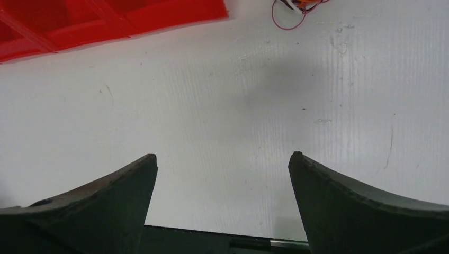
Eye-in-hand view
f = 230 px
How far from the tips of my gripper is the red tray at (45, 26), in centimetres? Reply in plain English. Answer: The red tray at (45, 26) is 28.9 cm away.
